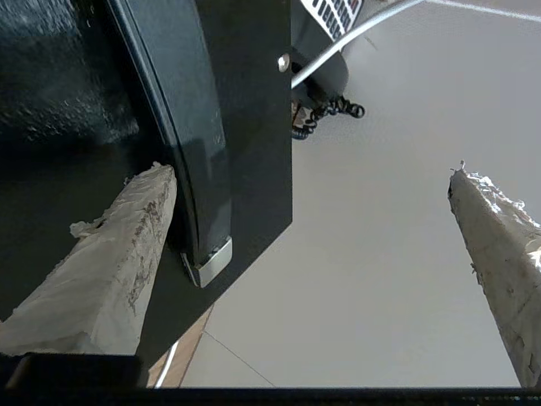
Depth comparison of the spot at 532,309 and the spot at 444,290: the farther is the spot at 444,290.
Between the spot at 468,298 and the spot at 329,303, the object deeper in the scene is the spot at 329,303.
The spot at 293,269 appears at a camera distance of 19.5 inches.
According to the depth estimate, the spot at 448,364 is 15.6 inches from the camera.
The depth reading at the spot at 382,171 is 17.6 inches.
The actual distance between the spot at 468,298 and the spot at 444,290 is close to 1.0 inches.
